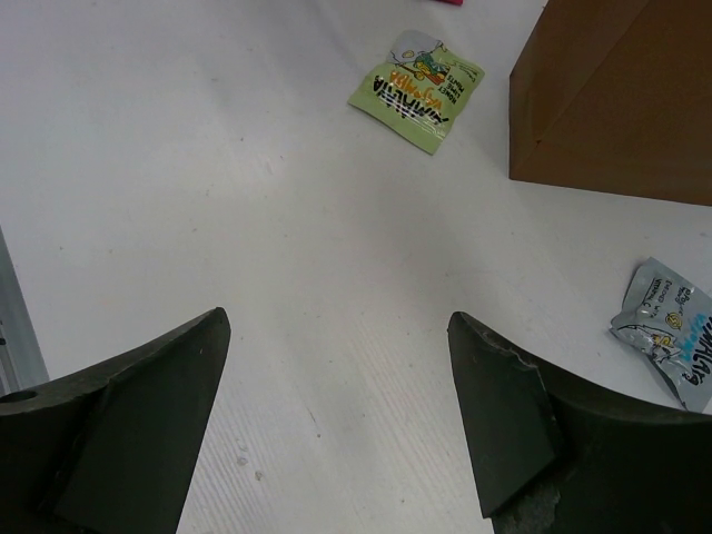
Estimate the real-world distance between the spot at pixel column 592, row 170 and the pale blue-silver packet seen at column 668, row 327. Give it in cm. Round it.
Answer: 13 cm.
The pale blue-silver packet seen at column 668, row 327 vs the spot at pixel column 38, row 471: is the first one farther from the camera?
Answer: Yes.
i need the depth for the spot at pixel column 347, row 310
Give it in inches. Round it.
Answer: 13 in.
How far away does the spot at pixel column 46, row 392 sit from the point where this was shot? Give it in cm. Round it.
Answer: 8 cm.
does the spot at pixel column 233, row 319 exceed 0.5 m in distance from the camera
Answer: No.
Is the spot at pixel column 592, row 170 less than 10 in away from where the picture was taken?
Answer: No.
